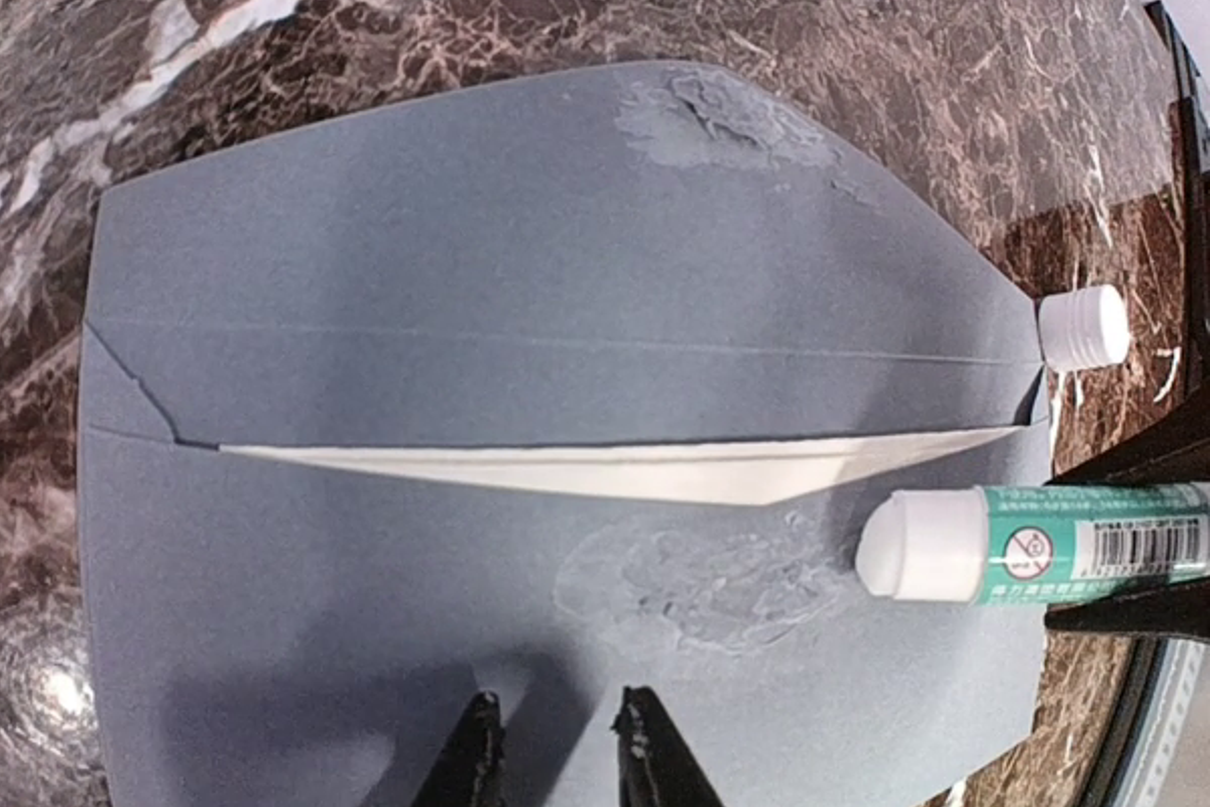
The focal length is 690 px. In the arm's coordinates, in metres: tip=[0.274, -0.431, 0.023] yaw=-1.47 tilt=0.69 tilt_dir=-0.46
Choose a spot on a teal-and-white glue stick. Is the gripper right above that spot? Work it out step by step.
Teal-and-white glue stick: at (989, 545)
Where the gripper would land: (564, 718)
Gap right in the picture ≈ 0.073 m
Gap up in the picture ≈ 0.020 m
Picture right, in the arm's axes = (cos(yaw), sin(yaw)) = (cos(-1.47), sin(-1.47)) = (0.101, -0.995)
Picture up, in the arm's axes = (-sin(yaw), cos(yaw)) = (0.995, 0.101)
Move = gap right · picture right + gap up · picture up = 0.073 · (0.101, -0.995) + 0.020 · (0.995, 0.101) = (0.027, -0.071) m
Goal = tip + move = (0.274, -0.431) + (0.027, -0.071) = (0.301, -0.502) m
Distance to move = √(0.027² + (-0.071)²) = 0.076 m
Lined up (within 0.02 m)? 0.076 ≥ 0.02, so no
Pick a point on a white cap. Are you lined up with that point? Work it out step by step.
White cap: at (1085, 319)
Where the gripper would land: (564, 718)
Gap right in the picture ≈ 0.157 m
Gap up in the picture ≈ 0.069 m
Picture right, in the arm's axes = (cos(yaw), sin(yaw)) = (cos(-1.47), sin(-1.47)) = (0.101, -0.995)
Picture up, in the arm's axes = (-sin(yaw), cos(yaw)) = (0.995, 0.101)
Move = gap right · picture right + gap up · picture up = 0.157 · (0.101, -0.995) + 0.069 · (0.995, 0.101) = (0.085, -0.149) m
Goal = tip + move = (0.274, -0.431) + (0.085, -0.149) = (0.359, -0.580) m
Distance to move = √(0.085² + (-0.149)²) = 0.172 m
Lined up (within 0.02 m)? 0.172 ≥ 0.02, so no
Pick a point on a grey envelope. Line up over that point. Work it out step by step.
Grey envelope: at (634, 253)
Where the gripper would land: (564, 718)
Gap right in the picture ≈ 0.017 m
Gap up in the picture ≈ 0.073 m
Picture right, in the arm's axes = (cos(yaw), sin(yaw)) = (cos(-1.47), sin(-1.47)) = (0.101, -0.995)
Picture up, in the arm's axes = (-sin(yaw), cos(yaw)) = (0.995, 0.101)
Move = gap right · picture right + gap up · picture up = 0.017 · (0.101, -0.995) + 0.073 · (0.995, 0.101) = (0.074, -0.010) m
Goal = tip + move = (0.274, -0.431) + (0.074, -0.010) = (0.348, -0.441) m
Distance to move = √(0.074² + (-0.010)²) = 0.075 m
Lined up before the move (within 0.02 m)? 0.075 ≥ 0.02, so no
